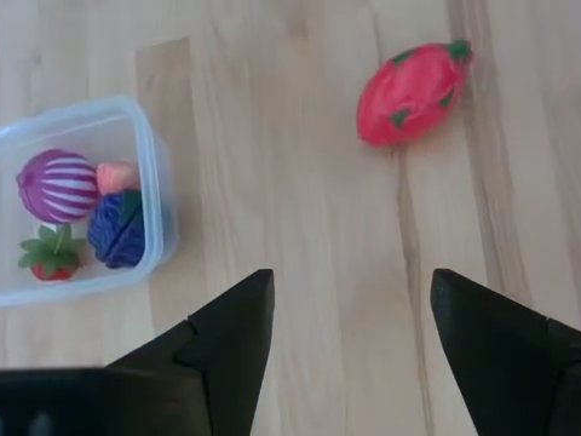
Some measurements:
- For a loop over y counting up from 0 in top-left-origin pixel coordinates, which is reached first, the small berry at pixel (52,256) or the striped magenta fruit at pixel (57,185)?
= the striped magenta fruit
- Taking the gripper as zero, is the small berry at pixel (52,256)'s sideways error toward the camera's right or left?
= left
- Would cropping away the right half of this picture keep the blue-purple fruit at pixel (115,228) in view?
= yes
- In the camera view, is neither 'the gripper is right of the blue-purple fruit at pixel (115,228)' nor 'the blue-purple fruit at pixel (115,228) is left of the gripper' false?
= yes
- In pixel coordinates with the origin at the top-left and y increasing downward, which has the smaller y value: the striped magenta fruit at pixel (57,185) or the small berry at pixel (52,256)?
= the striped magenta fruit
